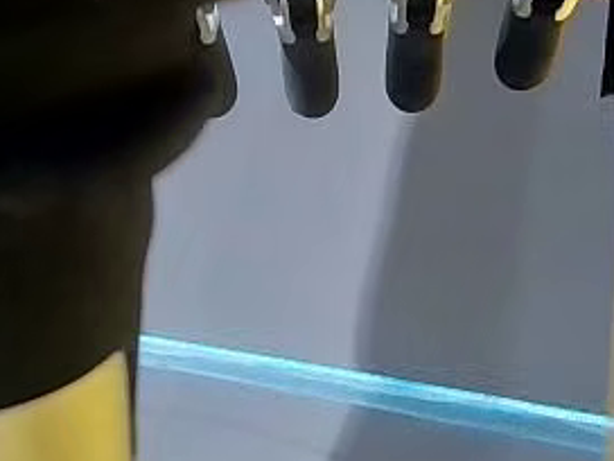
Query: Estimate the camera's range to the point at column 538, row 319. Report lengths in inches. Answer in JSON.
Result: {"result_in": 32.6}
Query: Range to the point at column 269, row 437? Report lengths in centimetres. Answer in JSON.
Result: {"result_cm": 83.9}
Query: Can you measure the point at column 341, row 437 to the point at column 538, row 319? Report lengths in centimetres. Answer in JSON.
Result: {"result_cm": 27.9}
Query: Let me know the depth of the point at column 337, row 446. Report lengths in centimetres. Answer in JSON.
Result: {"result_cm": 81.4}
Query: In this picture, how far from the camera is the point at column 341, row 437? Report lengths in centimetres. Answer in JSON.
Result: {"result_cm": 81.8}
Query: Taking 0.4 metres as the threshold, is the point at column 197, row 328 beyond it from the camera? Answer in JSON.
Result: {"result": true}
